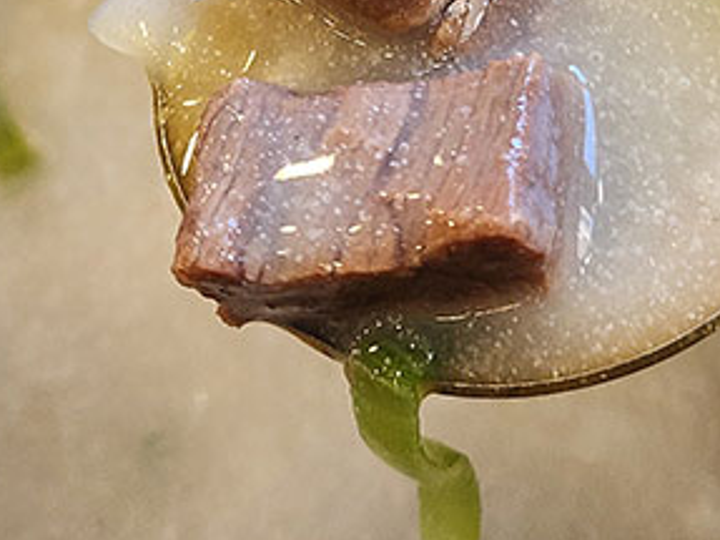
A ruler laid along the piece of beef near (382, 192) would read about 2.5 cm.
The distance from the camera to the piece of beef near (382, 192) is 16.0 cm.
